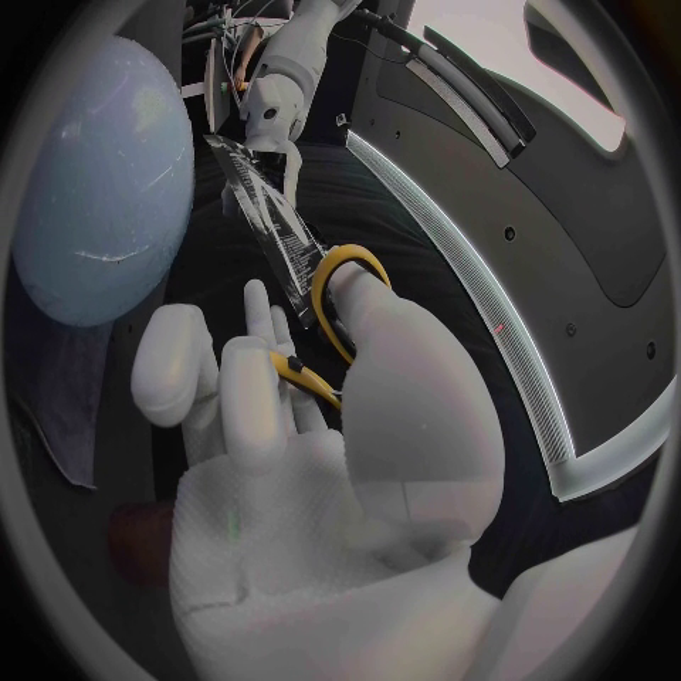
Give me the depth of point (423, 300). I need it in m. about 1.09 m
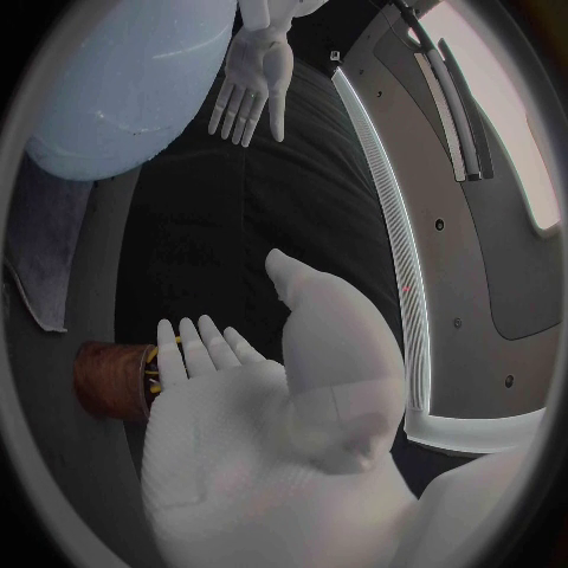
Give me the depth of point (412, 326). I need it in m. about 1.08 m
